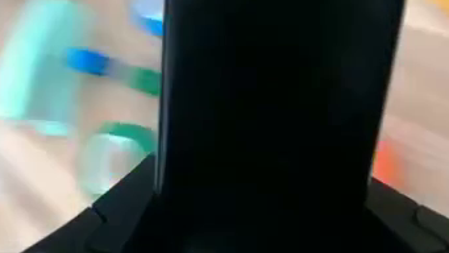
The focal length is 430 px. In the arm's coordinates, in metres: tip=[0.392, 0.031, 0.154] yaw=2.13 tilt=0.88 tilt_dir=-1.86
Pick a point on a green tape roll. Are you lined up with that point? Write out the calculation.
Green tape roll: pixel (121, 141)
Where the gripper would land if lowered vertically: (398, 190)
Offset right in the picture ≈ -0.175 m
Offset up in the picture ≈ 0.037 m
Picture right, in the arm's axes = (cos(yaw), sin(yaw)) = (cos(2.13), sin(2.13)) = (-0.531, 0.848)
Picture up, in the arm's axes = (-sin(yaw), cos(yaw)) = (-0.848, -0.531)
Move = offset right × picture right + offset up × picture up = -0.175 × (-0.531, 0.848) + 0.037 × (-0.848, -0.531) = (0.062, -0.168) m
Goal = tip + move = (0.392, 0.031) + (0.062, -0.168) = (0.454, -0.137) m
Distance to move = √(0.062² + (-0.168)²) = 0.179 m
Lined up (within 0.02 m)? 0.179 ≥ 0.02, so no
